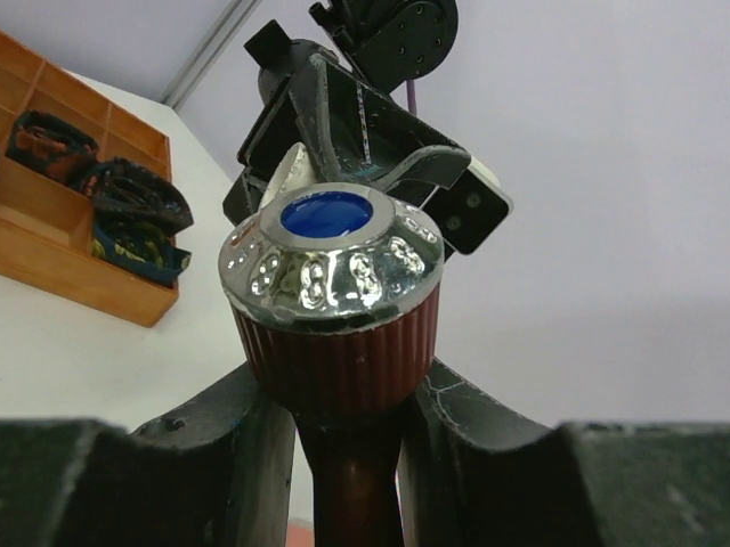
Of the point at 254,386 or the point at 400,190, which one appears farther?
the point at 400,190

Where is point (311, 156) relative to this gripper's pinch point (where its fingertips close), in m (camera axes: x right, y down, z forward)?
(-0.013, -0.060, 0.031)

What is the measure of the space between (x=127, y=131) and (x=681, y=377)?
85.1 cm

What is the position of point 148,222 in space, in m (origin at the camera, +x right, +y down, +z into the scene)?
(-0.216, -0.051, 0.485)

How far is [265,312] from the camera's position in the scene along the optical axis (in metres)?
0.07

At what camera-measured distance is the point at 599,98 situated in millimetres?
718

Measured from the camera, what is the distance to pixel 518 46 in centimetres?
75.1

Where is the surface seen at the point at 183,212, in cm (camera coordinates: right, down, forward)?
(-20.3, -6.8, 54.2)

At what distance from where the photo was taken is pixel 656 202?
704 millimetres

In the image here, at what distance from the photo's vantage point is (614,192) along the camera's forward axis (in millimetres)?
722

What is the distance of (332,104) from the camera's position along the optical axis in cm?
21.0

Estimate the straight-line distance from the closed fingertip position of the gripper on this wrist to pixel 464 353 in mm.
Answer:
695

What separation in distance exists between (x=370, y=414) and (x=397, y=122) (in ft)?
0.57

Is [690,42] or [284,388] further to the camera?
[690,42]

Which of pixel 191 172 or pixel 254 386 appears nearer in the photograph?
pixel 254 386

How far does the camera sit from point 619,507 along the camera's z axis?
31mm

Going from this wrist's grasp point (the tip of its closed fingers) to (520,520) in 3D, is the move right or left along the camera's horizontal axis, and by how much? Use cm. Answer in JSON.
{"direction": "right", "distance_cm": 1.9}

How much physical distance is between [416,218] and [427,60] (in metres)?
0.24

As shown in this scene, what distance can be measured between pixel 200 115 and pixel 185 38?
13.7 centimetres

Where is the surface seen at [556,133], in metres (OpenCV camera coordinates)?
(0.284, -0.208, 0.742)

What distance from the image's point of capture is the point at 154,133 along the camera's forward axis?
26.87 inches

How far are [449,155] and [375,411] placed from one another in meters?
0.18

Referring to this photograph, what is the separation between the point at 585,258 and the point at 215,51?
742 mm

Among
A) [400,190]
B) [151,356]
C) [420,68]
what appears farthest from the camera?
[151,356]

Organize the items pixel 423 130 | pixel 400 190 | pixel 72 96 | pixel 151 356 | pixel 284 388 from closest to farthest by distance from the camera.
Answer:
pixel 284 388
pixel 423 130
pixel 400 190
pixel 151 356
pixel 72 96

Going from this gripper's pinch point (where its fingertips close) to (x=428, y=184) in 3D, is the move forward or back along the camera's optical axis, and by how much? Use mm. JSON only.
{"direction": "forward", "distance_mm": 115}

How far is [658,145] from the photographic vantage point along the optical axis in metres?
0.70
